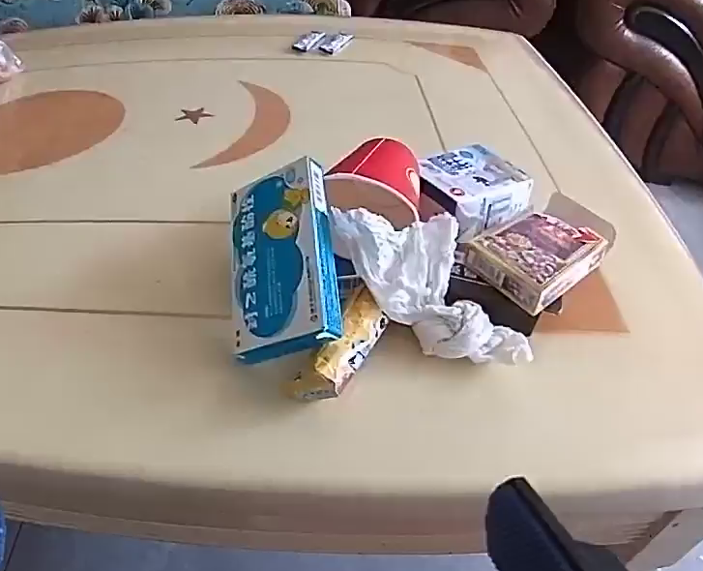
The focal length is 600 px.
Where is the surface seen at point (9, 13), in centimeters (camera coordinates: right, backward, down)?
(-79.1, -115.6, -68.2)

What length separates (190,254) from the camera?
0.41m

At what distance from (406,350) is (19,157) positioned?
42.0cm

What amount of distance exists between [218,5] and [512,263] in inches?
42.59

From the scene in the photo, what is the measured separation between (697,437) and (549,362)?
114 millimetres

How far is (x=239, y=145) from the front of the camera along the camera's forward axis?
536 millimetres

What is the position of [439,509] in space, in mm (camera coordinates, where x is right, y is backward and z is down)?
(49, -295, 115)

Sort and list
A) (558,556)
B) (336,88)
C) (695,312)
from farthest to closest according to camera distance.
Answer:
1. (336,88)
2. (695,312)
3. (558,556)

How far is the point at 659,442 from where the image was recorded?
32.4cm

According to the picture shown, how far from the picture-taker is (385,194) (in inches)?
13.89

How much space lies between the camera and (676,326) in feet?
1.32

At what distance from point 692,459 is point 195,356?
31.5cm

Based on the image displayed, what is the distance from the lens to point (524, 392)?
34.5 centimetres

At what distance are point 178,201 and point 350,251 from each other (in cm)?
18.7

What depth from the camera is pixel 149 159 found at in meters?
0.51

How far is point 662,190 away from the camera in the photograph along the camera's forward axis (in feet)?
5.01

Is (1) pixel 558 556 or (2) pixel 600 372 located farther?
(2) pixel 600 372

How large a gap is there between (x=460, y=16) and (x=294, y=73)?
721 millimetres

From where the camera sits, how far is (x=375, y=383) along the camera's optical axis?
13.35 inches

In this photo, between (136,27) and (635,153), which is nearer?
(136,27)

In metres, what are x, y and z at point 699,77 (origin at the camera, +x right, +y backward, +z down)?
(0.934, -1.305, -0.544)

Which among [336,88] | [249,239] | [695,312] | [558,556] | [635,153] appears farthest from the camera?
[635,153]

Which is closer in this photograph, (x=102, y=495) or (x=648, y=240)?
(x=102, y=495)
